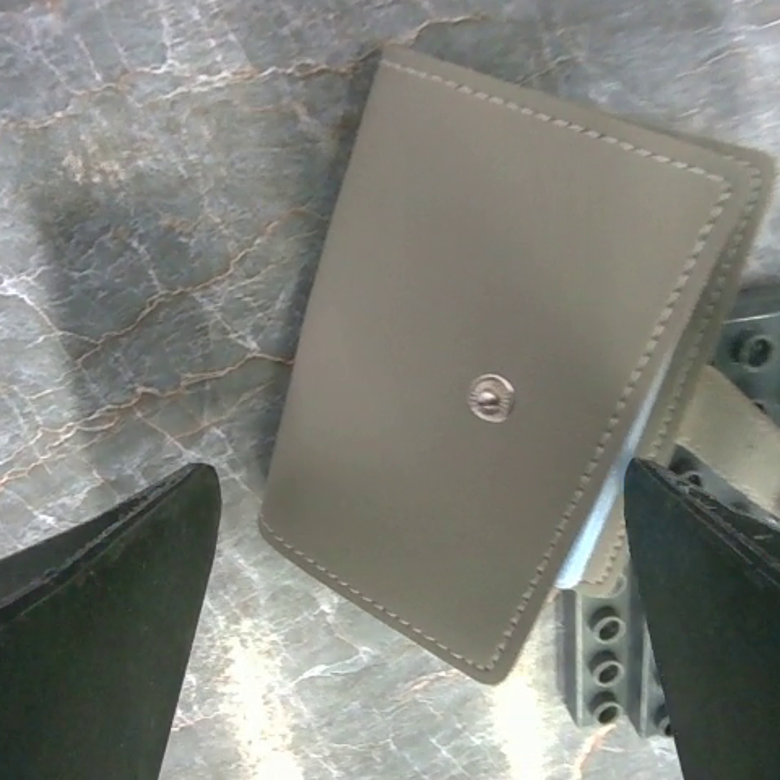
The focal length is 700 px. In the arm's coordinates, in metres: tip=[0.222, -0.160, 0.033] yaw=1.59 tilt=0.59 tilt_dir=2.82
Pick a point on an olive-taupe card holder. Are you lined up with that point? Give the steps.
Olive-taupe card holder: pixel (491, 293)
Going straight down, the gripper lands at: (419, 479)
Offset right in the picture ≈ 0.011 m
Offset up in the picture ≈ 0.042 m
Picture right, in the arm's axes = (cos(yaw), sin(yaw)) = (cos(1.59), sin(1.59)) = (-0.019, 1.000)
Picture up, in the arm's axes = (-sin(yaw), cos(yaw)) = (-1.000, -0.019)
Move = offset right × picture right + offset up × picture up = 0.011 × (-0.019, 1.000) + 0.042 × (-1.000, -0.019) = (-0.042, 0.010) m
New position = tip + move = (0.222, -0.160) + (-0.042, 0.010) = (0.180, -0.150) m
Distance to move = √((-0.042)² + 0.010²) = 0.043 m
Lined up (within 0.02 m)? 0.043 ≥ 0.02, so no
